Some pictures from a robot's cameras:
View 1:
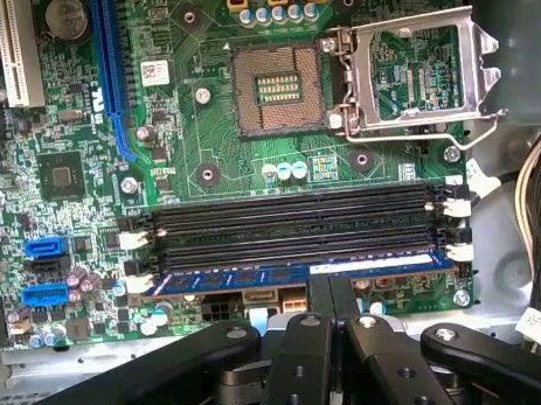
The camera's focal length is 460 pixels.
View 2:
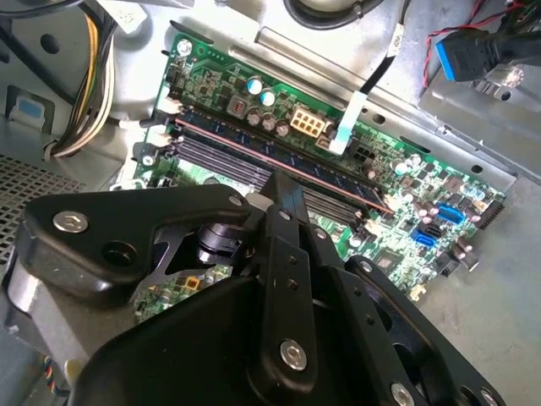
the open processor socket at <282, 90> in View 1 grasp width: 1.6 inches
